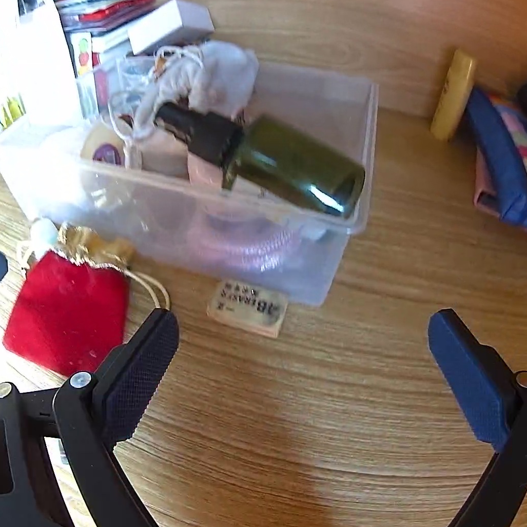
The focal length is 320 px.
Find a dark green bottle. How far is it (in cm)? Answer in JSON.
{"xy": [291, 166], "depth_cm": 11.8}
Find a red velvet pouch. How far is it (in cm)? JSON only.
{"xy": [65, 312], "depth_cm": 13.6}
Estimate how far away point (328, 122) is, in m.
0.254
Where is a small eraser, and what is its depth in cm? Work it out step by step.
Location: (248, 309)
Opposite edges: (211, 297), (284, 318)
Span in pixels = sqrt((284 - 211)**2 + (318 - 297)**2) = 76 px
True span ~ 4.1 cm
Depth = focal length * true span / span in pixels = 320 * 4.1 / 76 = 17.3 cm
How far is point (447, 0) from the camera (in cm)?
24.2
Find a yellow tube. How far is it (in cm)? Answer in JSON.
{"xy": [452, 94], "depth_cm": 27.2}
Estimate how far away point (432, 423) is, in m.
0.130
